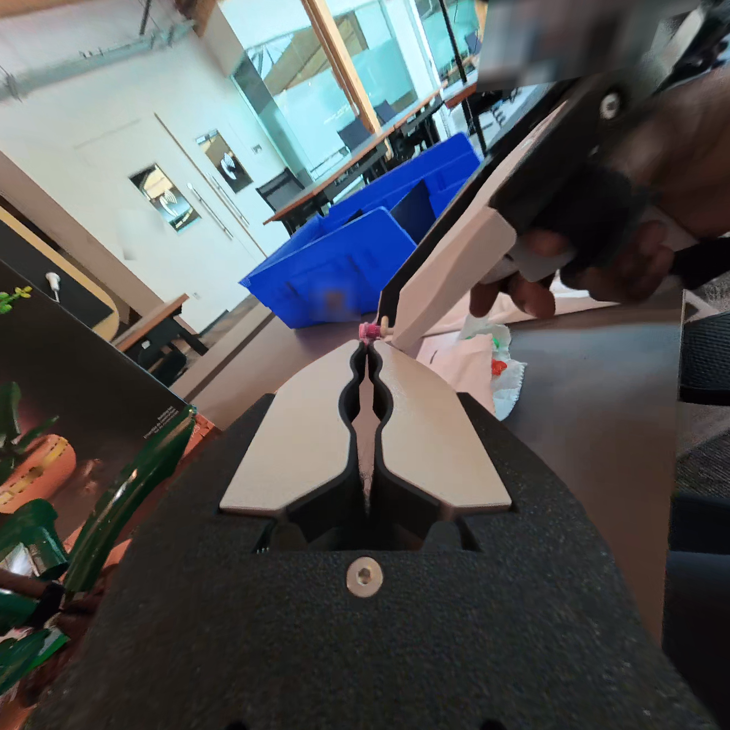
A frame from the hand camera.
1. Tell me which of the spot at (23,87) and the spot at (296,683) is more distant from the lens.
spot at (23,87)
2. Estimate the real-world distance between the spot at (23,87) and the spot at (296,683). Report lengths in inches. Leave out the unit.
211.7
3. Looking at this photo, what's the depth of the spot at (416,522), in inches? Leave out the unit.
2.8
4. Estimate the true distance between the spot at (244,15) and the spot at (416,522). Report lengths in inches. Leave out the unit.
251.6
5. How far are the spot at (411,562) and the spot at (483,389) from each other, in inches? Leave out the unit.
5.2
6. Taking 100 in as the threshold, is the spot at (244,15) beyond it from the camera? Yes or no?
Yes
